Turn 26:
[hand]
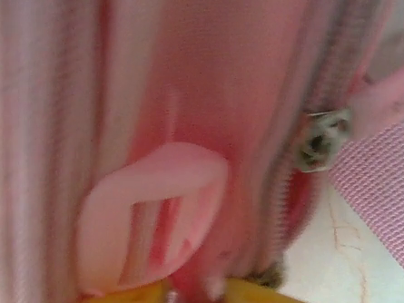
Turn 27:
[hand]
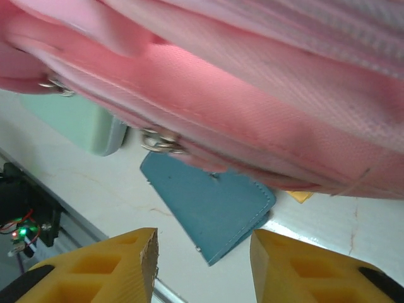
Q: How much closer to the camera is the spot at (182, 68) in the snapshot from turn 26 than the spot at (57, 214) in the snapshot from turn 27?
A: 27.6 cm
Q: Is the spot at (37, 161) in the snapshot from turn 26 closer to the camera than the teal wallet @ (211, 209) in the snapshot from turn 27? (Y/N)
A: Y
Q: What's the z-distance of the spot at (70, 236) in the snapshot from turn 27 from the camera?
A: 34.3 cm
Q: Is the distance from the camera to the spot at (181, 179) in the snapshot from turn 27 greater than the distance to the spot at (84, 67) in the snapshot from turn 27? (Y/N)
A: Y
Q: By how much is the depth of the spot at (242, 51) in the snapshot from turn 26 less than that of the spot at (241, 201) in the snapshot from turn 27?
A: 9.6 cm
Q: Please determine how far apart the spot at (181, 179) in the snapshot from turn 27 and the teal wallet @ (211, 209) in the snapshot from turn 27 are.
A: 3.5 cm
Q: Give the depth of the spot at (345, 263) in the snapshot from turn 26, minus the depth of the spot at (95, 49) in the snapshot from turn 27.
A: 3.5 cm
